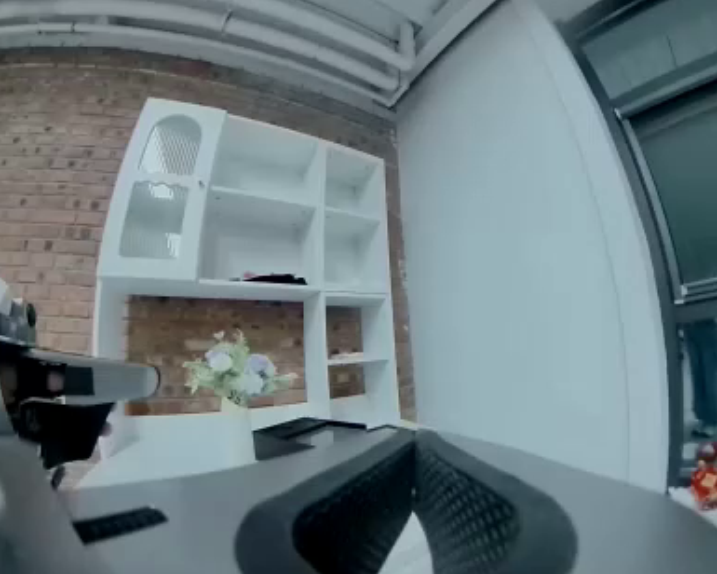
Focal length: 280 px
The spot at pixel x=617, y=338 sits 59.0 cm from the camera.
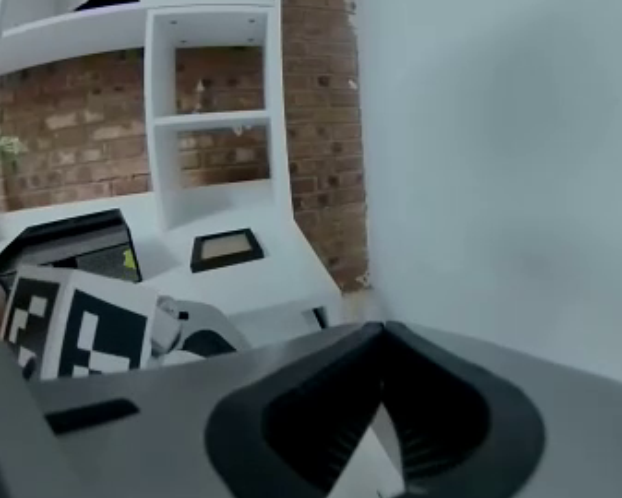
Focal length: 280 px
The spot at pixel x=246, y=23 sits 53.5 cm from the camera.
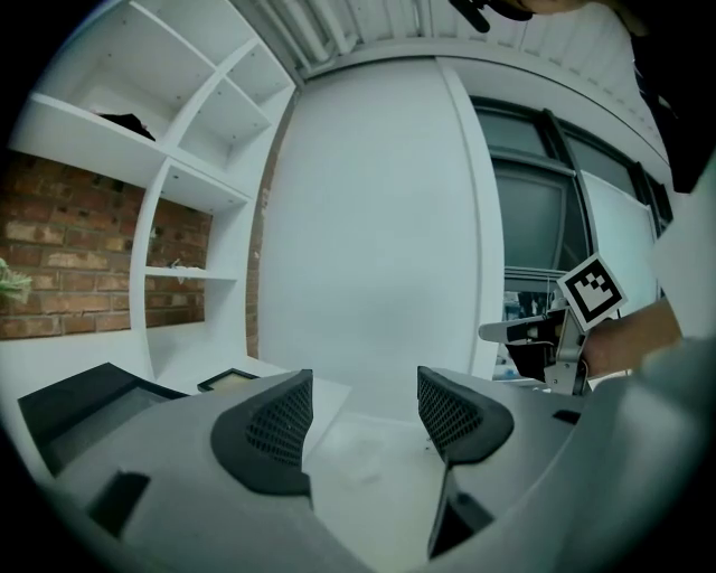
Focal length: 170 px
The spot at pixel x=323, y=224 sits 72.4 cm from the camera.
